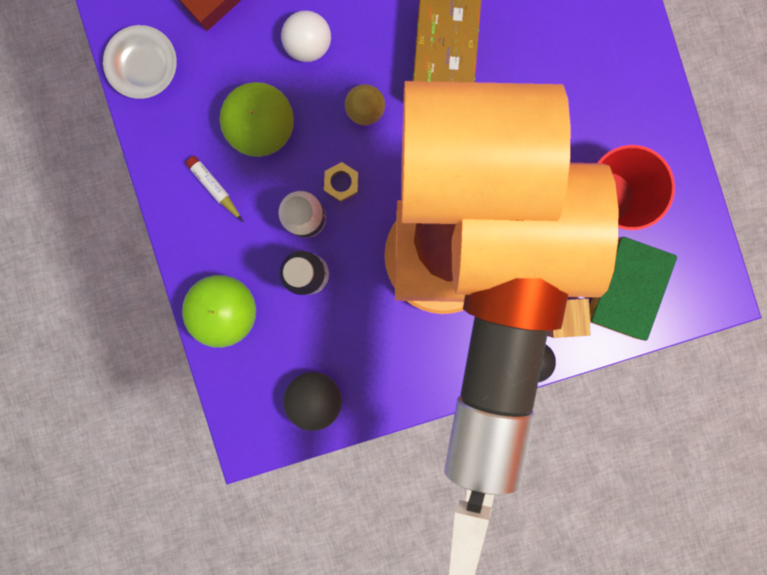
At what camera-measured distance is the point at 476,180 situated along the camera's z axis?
24.54 inches

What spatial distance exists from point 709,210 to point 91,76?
4.733 feet

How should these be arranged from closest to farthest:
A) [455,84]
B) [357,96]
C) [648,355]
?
[455,84]
[357,96]
[648,355]

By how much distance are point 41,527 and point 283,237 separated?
128.0 cm

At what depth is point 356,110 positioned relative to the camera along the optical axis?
40.97 inches

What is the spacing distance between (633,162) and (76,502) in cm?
151.6

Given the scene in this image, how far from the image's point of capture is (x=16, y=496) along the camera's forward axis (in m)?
2.027

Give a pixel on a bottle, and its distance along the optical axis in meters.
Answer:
(302, 214), 0.976 meters

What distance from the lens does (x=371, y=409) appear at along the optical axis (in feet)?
3.553

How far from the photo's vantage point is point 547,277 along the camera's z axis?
67.2 centimetres

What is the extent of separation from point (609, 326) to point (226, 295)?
431 mm

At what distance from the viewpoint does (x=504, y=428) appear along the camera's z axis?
2.300ft

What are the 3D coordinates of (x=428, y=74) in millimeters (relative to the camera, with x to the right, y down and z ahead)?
(49, -234, 1011)

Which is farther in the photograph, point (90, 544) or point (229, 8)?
point (90, 544)

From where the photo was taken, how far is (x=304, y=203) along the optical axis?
3.202 ft

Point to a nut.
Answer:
(336, 171)

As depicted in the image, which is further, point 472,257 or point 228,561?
point 228,561

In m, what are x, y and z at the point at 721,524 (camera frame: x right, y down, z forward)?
(0.744, 0.522, 2.027)

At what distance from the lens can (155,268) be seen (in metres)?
2.026
